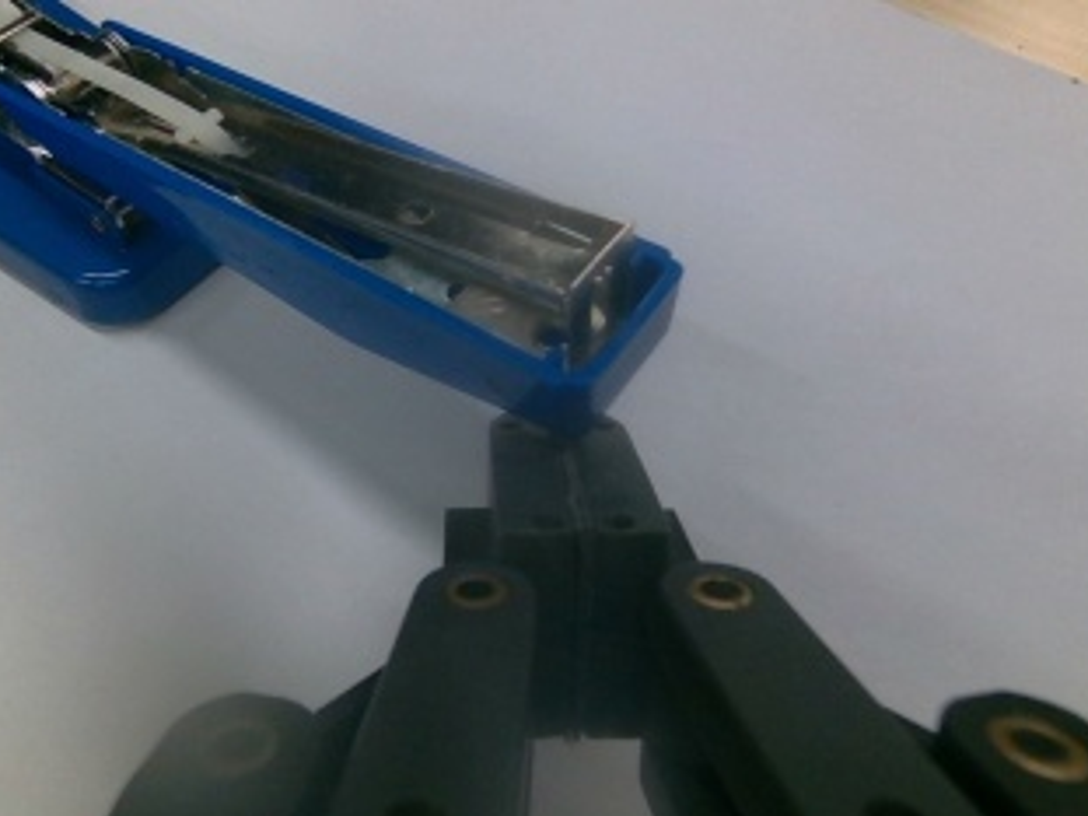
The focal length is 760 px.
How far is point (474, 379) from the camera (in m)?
0.091
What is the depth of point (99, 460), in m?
0.123
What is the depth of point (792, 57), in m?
0.192
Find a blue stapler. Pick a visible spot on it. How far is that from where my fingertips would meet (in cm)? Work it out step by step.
Where the fingertips would meet: pixel (541, 477), depth ≈ 11.2 cm
Blue stapler: pixel (124, 166), depth ≈ 11.7 cm
Forward = object depth - fingertip depth = 11.7 - 11.2 = 0.5 cm
Right of the fingertips ≈ -6.4 cm
Down from the fingertips ≈ -4.8 cm
Total distance = sqrt(forward^2 + right^2 + down^2) = sqrt(0.5^2 + (-6.4)^2 + (-4.8)^2) = 8.0 cm
